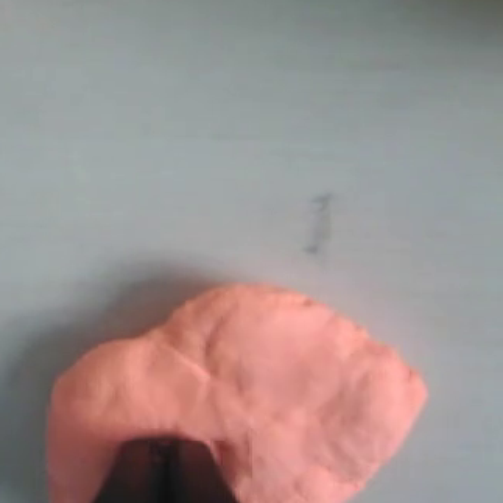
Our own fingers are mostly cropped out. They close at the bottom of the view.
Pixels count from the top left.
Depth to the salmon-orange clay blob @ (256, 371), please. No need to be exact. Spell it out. twelve centimetres
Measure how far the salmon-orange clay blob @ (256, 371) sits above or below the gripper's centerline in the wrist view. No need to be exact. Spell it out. up: two centimetres
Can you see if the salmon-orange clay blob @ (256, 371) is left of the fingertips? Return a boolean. false
